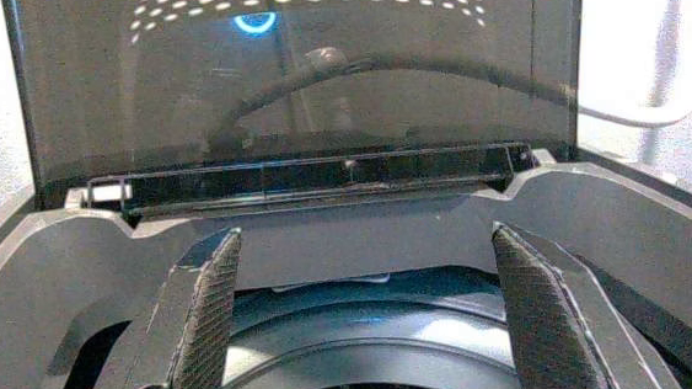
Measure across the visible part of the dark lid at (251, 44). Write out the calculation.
Real span ≈ 41.9 cm
Edges: (12, 44), (577, 44)
Span in pixels = 577 - 12 = 565 px
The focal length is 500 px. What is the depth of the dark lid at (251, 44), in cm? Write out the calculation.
Distance = focal length · real span / span in pixels = 500 · 41.9 / 565 = 37.1 cm
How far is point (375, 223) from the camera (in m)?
0.380
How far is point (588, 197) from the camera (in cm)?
36.4
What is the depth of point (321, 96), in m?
0.380
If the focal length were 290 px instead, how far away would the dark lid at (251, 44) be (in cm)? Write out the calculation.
Distance = focal length · real span / span in pixels = 290 · 41.9 / 565 = 21.5 cm
